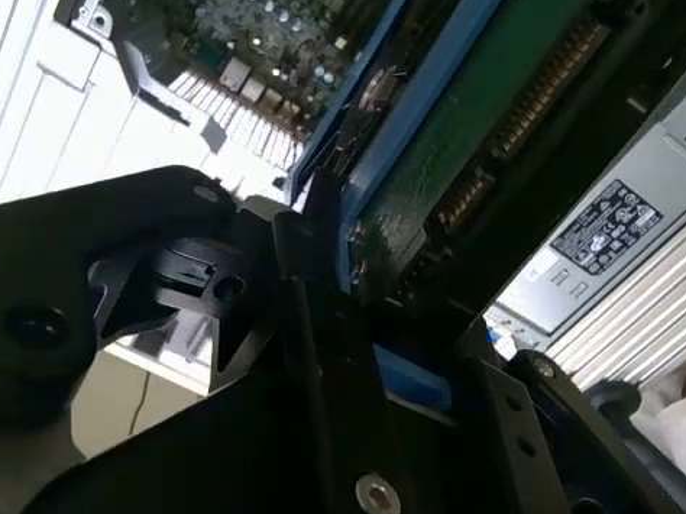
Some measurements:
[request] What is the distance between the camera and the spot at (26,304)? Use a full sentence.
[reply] From the viewpoint of this photo, the spot at (26,304) is 0.070 m away.
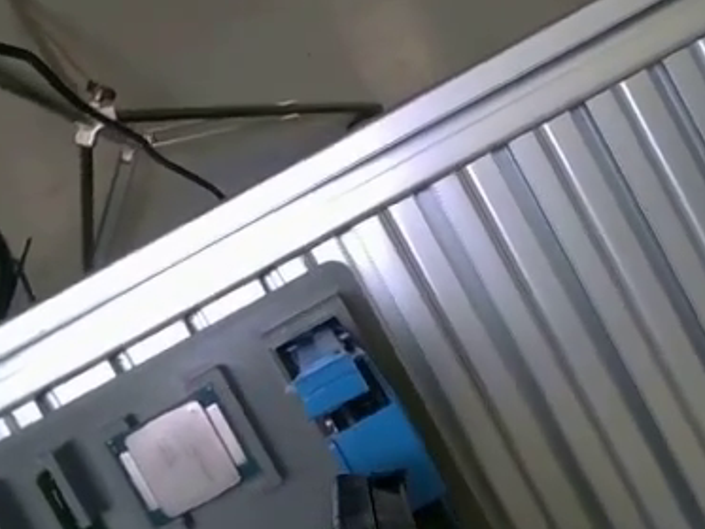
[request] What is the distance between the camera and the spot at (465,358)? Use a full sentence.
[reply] From the viewpoint of this photo, the spot at (465,358) is 0.351 m away.
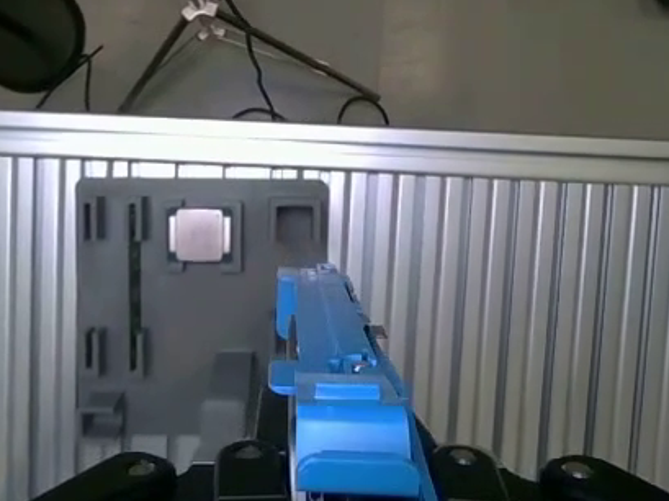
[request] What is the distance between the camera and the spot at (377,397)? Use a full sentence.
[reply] From the viewpoint of this photo, the spot at (377,397) is 0.122 m away.
